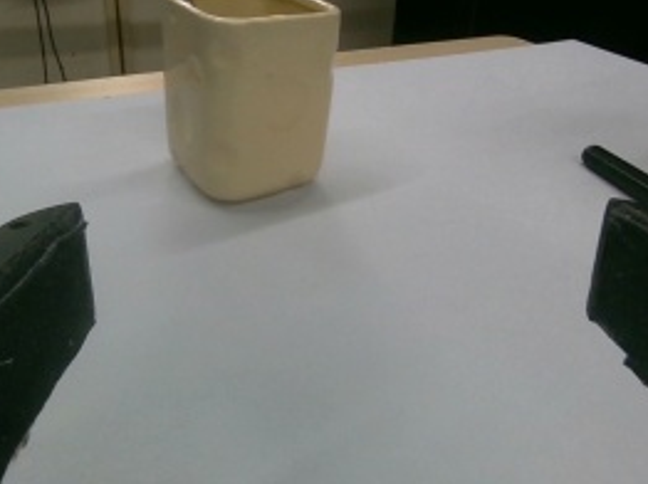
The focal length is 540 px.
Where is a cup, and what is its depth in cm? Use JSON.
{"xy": [253, 38], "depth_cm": 26.2}
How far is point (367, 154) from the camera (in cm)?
38.3
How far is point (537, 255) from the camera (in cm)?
29.5
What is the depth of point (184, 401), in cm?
20.1
